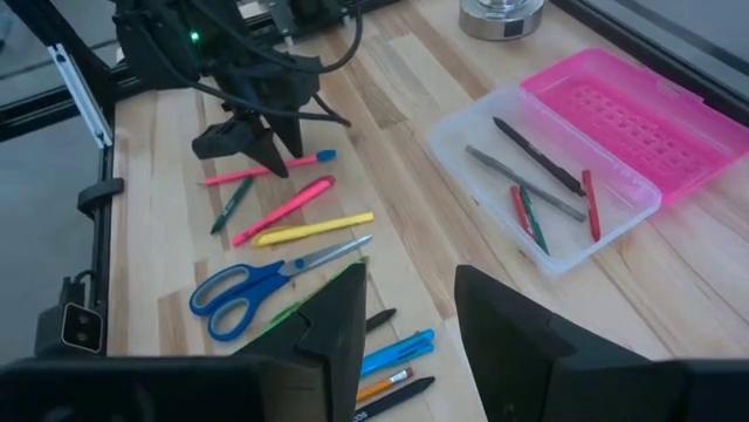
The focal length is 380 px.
Prompt: Vertically, in the gripper's view, how far is the black pen at (x=404, y=393) from the jaws' center line? Measure in centimeters. Answer in JSON. Use signs: + is down.
Response: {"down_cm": 19.6}

Prompt: Lining up with the orange pencil at (x=383, y=385) — what's the left/right and up/down move for the gripper? Measure in centimeters. Answer in JSON. Positive means left and down.
Response: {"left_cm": 0.4, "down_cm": 19.5}

Prompt: What's the approach-axis offset to the yellow marker from the fingertips? Measure in centimeters. Answer in JSON.
Response: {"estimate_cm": 29.1}

Prompt: Lateral offset, tool tip to the teal pen at (x=246, y=185)? Measure in centimeters. Answer in JSON. Use signs: + is left.
Response: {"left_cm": 17.3}

